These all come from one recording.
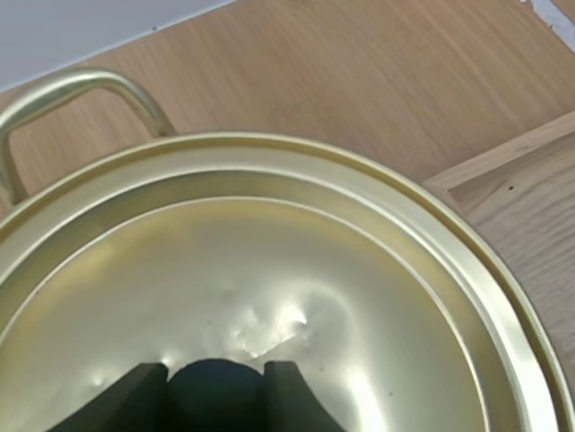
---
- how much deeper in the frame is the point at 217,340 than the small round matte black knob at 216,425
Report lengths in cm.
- It's 3.1 centimeters deeper.
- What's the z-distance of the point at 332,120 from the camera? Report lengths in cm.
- Its depth is about 25.9 centimeters.
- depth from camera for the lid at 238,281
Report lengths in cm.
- The lid at 238,281 sits about 14.6 centimeters away.
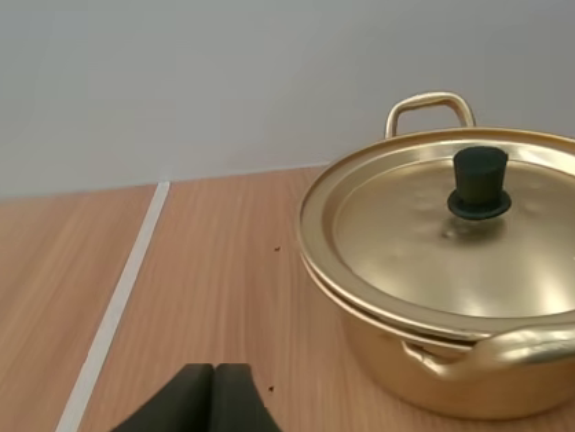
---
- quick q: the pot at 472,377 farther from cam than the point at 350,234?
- no
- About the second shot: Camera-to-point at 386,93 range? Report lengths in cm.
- About 43.4 centimeters.
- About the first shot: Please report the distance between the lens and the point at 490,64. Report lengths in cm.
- 27.4 centimeters or so.
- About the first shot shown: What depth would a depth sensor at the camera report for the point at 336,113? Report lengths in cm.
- Looks like 26.1 centimeters.
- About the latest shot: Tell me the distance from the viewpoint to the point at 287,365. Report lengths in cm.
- About 28.5 centimeters.
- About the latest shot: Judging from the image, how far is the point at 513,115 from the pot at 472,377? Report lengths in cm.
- Close to 31.1 centimeters.
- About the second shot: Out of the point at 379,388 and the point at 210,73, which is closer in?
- The point at 379,388 is closer to the camera.
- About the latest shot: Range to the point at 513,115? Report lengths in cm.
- 44.3 centimeters from the camera.
